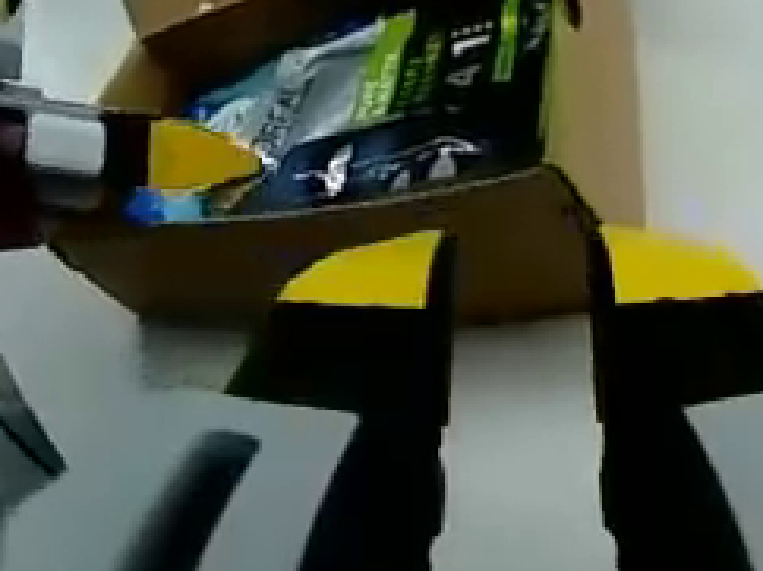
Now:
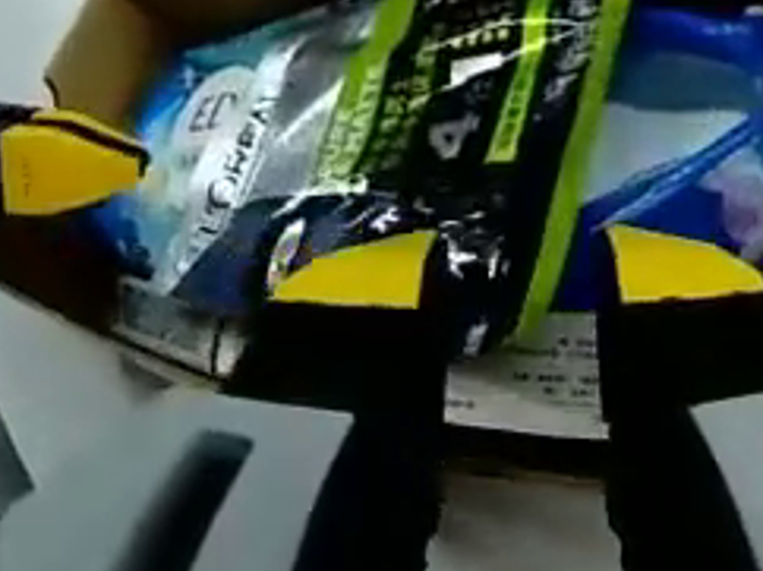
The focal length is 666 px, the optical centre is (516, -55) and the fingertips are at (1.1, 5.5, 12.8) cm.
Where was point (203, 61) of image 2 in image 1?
[213, 101]
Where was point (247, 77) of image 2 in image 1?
[254, 103]
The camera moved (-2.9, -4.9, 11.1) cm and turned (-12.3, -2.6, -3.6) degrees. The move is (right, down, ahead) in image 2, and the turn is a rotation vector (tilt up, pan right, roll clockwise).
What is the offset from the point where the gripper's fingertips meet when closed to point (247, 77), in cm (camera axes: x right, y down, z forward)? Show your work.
Same point in image 1: (254, 103)
Lens distortion: large, but it mostly cancels out here
Corrected for the turn = (254, 103) rotated by (12.3, 2.6, 3.6) degrees = (290, -59)
Shift in y = -59 - 77 = -136 px
Pixels from centre = -59 - (-55) = -4 px
Depth = (focal length * move down - pixels from centre * move ahead) / shift = (666 * (-4.9) - (-4) * 11.1) / (-136) = (-3263.4 - (-44.4)) / (-136) = -3219 / (-136) = 23.7 cm
Right of the camera: about -10.3 cm
Down from the camera: about 5.0 cm
From the fingertips = (right, down, depth) - fingertips = (-10.3, 5.0, 23.7) - (1.1, 5.5, 12.8) = (-11.4, -0.5, 10.9) cm
Between the fingers? no
